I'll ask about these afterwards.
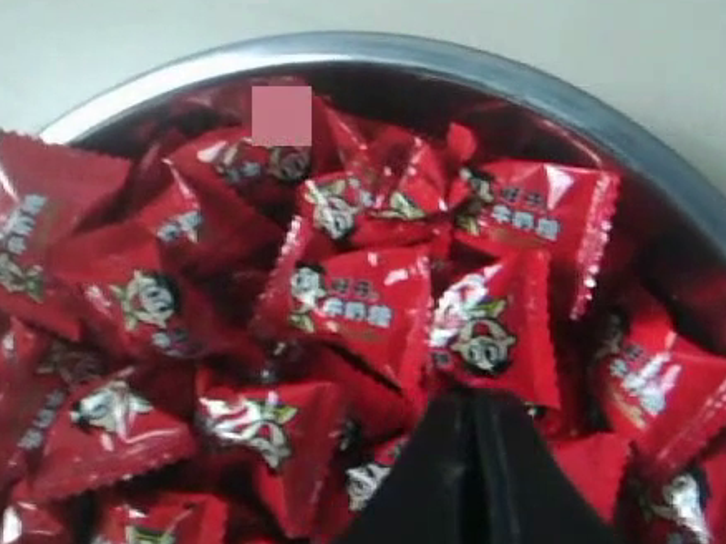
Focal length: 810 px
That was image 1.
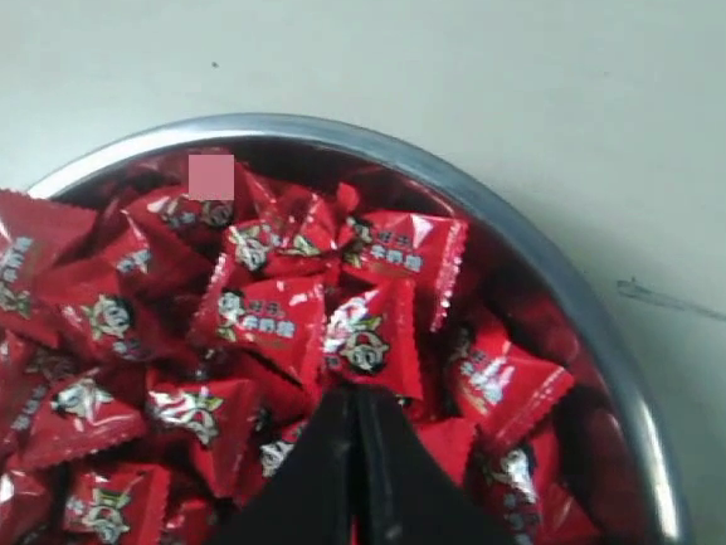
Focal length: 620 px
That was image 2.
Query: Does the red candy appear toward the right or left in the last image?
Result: right
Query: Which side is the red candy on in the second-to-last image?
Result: right
